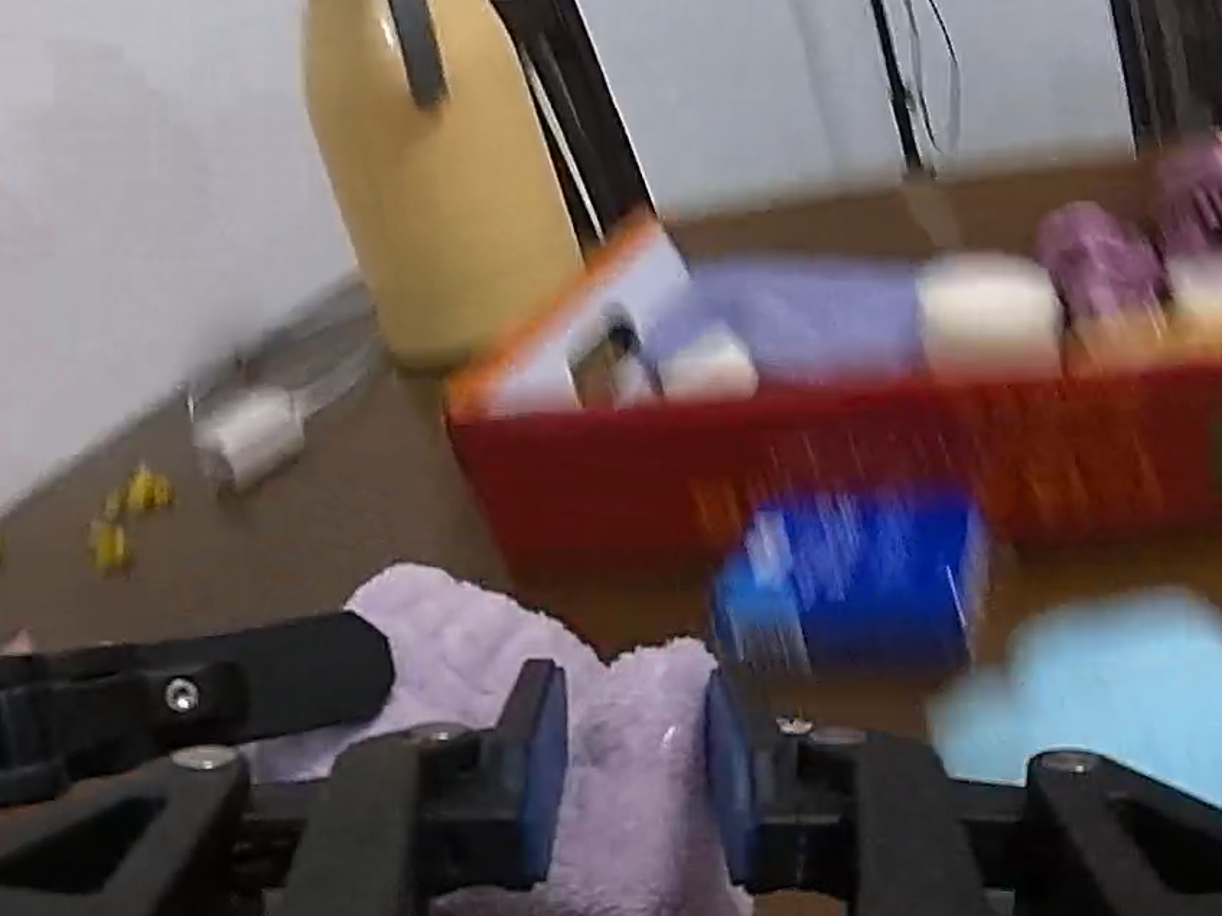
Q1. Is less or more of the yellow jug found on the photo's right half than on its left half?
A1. Less

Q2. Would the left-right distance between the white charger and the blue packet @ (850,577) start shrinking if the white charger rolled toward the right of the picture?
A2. Yes

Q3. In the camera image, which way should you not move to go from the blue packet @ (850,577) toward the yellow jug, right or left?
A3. Right

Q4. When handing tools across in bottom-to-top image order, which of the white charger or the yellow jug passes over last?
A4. The yellow jug

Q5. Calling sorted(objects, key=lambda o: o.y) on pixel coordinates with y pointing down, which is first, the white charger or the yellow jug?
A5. The yellow jug

